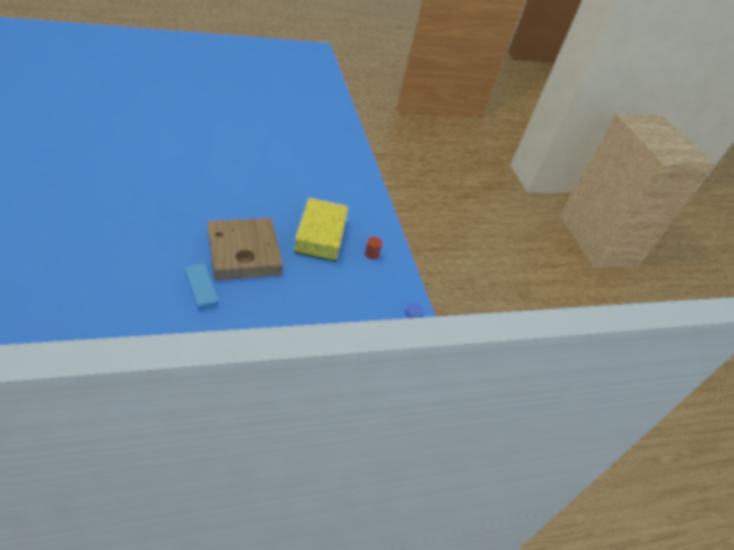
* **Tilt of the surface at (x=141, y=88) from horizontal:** 0°
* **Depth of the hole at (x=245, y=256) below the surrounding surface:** 0.7 in
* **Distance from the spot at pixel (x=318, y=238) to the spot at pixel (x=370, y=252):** 3.6 in
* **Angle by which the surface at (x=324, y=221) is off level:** 0°
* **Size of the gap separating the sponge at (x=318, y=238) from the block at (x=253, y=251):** 1.1 in
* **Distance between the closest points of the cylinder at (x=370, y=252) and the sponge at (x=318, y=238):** 1.7 in
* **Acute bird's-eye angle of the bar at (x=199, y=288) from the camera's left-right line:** 64°
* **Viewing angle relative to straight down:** 45°
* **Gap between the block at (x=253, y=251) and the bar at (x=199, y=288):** 0.3 in
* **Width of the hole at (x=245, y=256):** 1.2 in
